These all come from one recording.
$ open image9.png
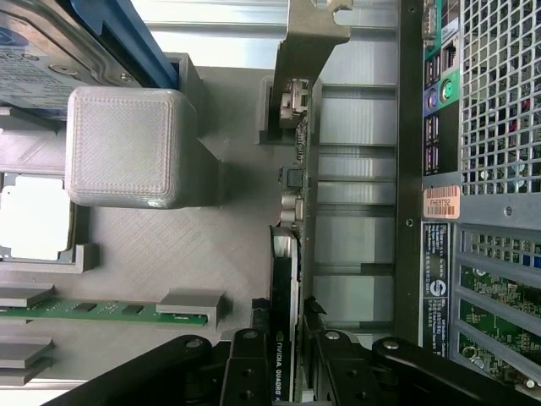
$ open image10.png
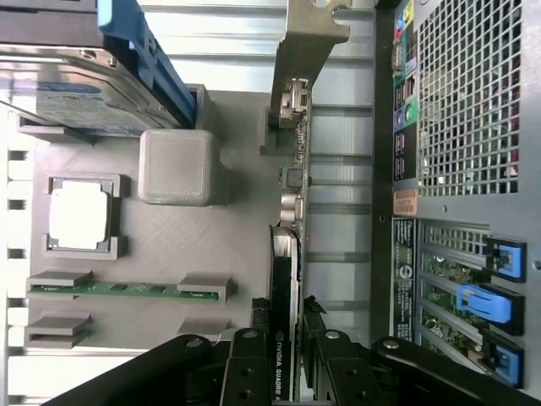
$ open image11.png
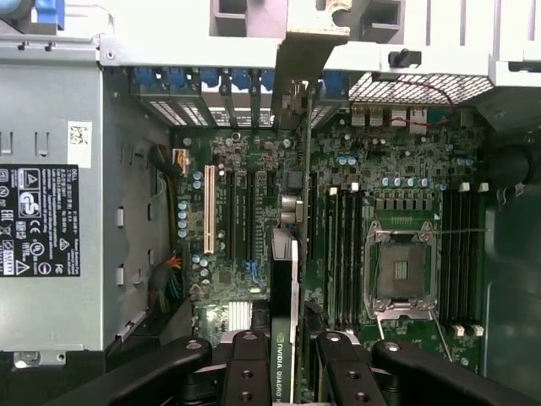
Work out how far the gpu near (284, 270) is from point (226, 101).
6.0 inches
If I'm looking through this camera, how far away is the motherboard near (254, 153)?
13.3 inches
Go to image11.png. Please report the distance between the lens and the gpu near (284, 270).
5.2 inches
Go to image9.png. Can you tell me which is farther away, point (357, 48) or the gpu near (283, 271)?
point (357, 48)
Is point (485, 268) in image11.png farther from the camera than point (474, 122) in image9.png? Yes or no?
yes
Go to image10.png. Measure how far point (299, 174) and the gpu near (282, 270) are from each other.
1.6 inches
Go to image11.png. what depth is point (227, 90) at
8.9 inches
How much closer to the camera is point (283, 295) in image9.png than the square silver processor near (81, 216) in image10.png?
4.3 inches
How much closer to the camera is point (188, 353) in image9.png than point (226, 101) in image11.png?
5.9 inches
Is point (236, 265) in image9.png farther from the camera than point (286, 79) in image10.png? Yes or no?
yes
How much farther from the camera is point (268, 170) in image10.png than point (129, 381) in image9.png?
7.3 inches
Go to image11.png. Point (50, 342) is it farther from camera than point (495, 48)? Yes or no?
no
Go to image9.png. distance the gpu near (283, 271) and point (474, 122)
4.6 inches
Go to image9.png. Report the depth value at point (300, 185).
5.7 inches
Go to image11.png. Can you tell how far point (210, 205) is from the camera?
12.8 inches
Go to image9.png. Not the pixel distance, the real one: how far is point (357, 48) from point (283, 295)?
6.9 inches
